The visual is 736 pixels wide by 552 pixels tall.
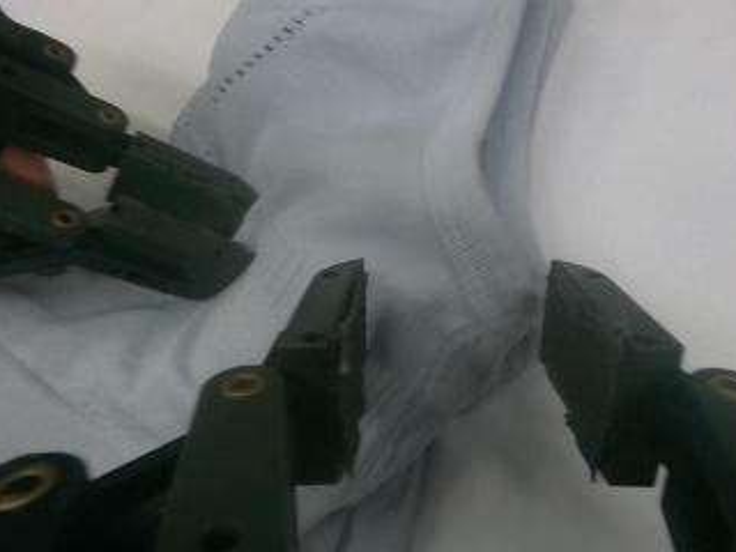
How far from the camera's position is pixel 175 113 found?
21.7 cm

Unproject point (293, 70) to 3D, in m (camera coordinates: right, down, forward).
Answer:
(-0.024, -0.068, 0.167)

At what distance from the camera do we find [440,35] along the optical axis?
0.547ft

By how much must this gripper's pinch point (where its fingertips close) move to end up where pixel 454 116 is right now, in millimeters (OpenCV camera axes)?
(7, -51, 27)

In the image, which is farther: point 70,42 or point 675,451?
point 70,42

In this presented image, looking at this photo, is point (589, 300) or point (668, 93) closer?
point (589, 300)

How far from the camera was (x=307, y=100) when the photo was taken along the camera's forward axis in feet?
0.539

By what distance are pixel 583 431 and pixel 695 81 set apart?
0.594 feet

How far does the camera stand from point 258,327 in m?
0.126

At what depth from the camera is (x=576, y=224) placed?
16.9 centimetres

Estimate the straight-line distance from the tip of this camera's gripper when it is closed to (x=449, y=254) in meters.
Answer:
0.011

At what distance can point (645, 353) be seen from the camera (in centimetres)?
6.6

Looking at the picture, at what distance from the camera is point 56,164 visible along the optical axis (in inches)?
8.27

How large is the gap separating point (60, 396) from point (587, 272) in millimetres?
140

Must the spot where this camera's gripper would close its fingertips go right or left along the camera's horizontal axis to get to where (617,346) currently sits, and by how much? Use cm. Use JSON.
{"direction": "right", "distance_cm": 1.8}

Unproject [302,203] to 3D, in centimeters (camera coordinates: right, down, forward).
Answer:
(-1.9, -2.1, 14.9)

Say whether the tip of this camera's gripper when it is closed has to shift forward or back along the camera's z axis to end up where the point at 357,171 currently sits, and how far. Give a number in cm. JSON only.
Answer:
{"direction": "forward", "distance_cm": 3.0}

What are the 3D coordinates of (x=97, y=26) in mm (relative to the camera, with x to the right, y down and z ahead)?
(-130, -121, 252)

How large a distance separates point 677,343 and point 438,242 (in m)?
0.056

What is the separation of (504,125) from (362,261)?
105mm

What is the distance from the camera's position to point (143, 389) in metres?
0.139

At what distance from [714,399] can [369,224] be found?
85 mm

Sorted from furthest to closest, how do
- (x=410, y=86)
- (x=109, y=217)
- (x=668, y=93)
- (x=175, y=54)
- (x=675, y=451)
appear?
(x=175, y=54)
(x=668, y=93)
(x=410, y=86)
(x=109, y=217)
(x=675, y=451)

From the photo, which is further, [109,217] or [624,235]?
[624,235]

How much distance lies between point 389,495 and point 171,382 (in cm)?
6.4

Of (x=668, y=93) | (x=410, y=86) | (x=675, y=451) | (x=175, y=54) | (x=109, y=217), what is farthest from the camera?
(x=175, y=54)

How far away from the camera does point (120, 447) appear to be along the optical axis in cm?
13.0
